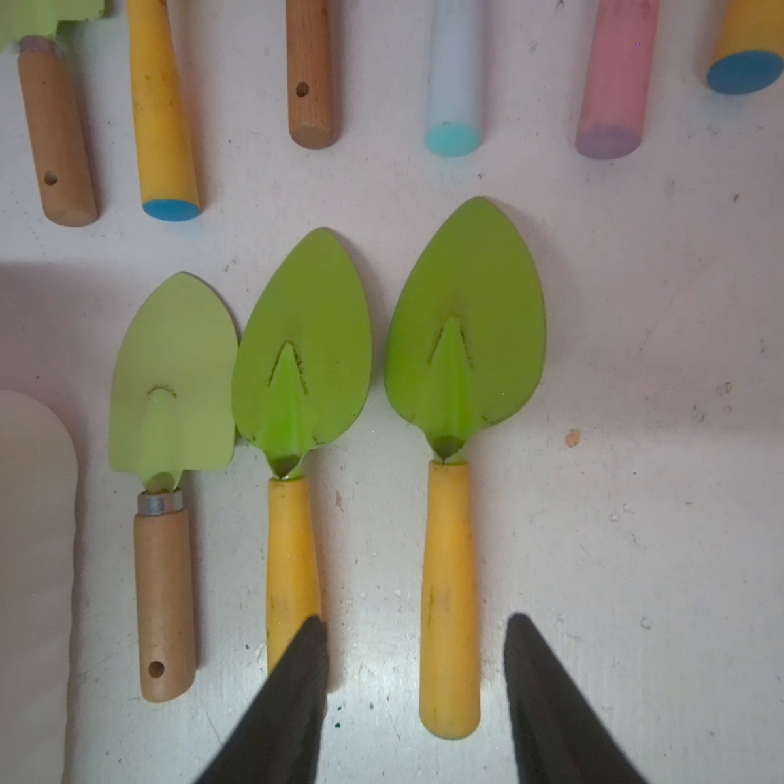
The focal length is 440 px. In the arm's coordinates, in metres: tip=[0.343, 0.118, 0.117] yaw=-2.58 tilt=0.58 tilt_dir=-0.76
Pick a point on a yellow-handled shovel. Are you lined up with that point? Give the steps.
Yellow-handled shovel: pixel (449, 576)
Spot straight below the gripper: (448, 549)
Error right in the image: about 0.000 m
Error up in the image: about -0.009 m
Image right, in the arm's axes = (cos(yaw), sin(yaw)) = (cos(-2.58), sin(-2.58)) = (-0.846, -0.533)
Image up, in the arm's axes = (-sin(yaw), cos(yaw)) = (0.533, -0.846)
Move = error right * image right + error up * image up = 0.000 * (-0.846, -0.533) + (-0.009) * (0.533, -0.846) = (-0.005, 0.008) m
Goal = tip + move = (0.343, 0.118) + (-0.005, 0.008) = (0.338, 0.126) m
Distance to move = sqrt((-0.005)^2 + 0.008^2) = 0.009 m
Lined up (within 0.02 m)? 0.009 < 0.02, so yes
